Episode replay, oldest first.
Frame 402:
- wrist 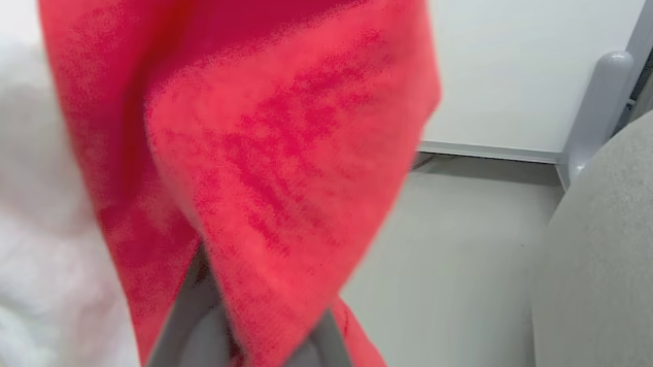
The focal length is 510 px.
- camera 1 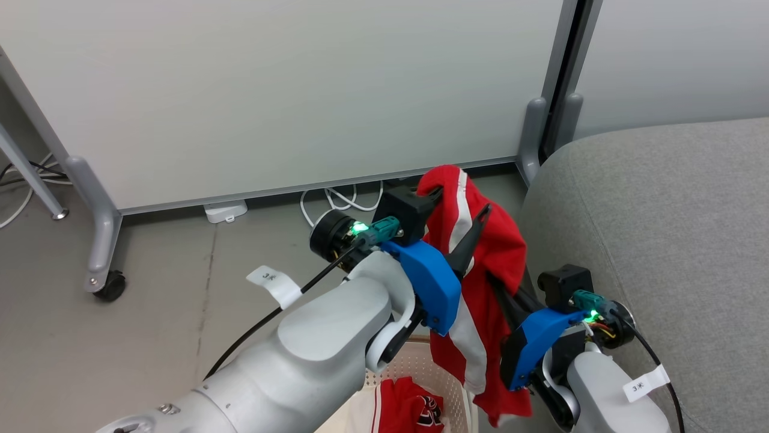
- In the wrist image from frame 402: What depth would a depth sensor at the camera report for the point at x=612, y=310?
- 353 millimetres
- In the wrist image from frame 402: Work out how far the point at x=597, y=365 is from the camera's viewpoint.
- 352 millimetres
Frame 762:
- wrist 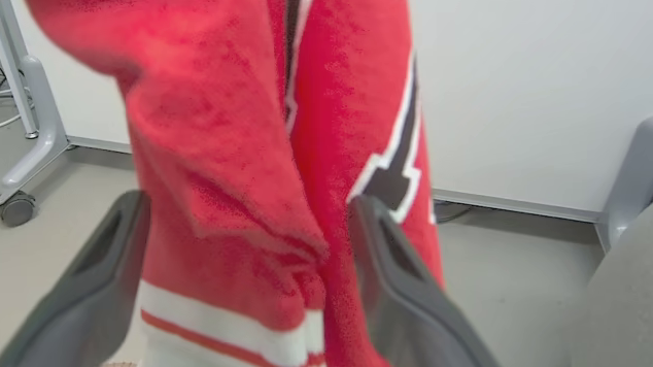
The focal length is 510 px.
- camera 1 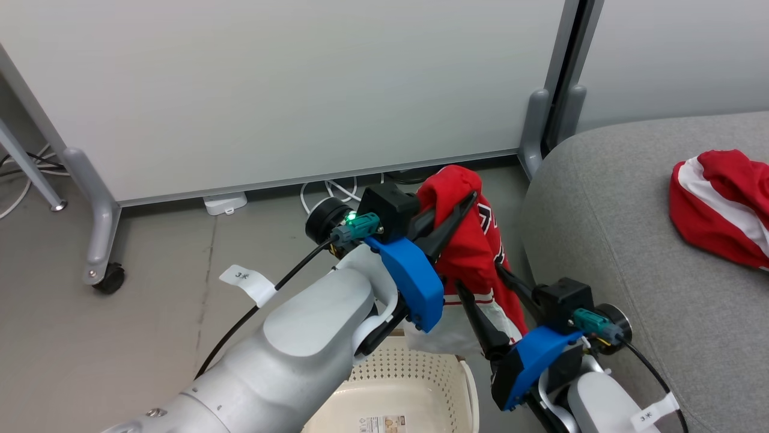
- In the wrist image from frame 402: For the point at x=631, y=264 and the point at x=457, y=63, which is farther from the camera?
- the point at x=457, y=63
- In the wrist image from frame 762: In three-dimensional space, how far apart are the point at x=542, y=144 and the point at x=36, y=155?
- 831 millimetres
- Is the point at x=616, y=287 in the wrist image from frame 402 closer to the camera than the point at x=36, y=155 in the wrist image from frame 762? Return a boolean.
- true
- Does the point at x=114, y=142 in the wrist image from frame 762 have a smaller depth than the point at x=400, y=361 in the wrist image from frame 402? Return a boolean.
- false
